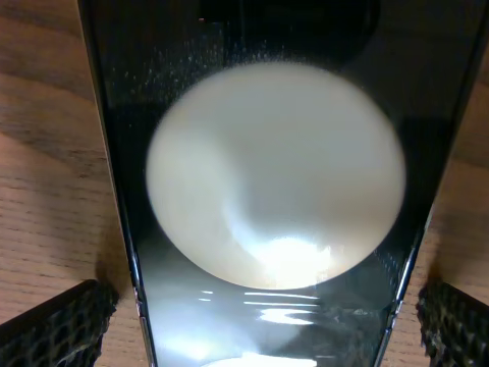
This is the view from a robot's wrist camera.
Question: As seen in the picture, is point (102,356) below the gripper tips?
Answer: Yes.

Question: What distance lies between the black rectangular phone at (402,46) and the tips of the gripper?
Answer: 7.3 centimetres in a straight line.

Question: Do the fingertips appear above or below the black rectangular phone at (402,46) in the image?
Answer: In the image, the fingertips are below the black rectangular phone at (402,46).

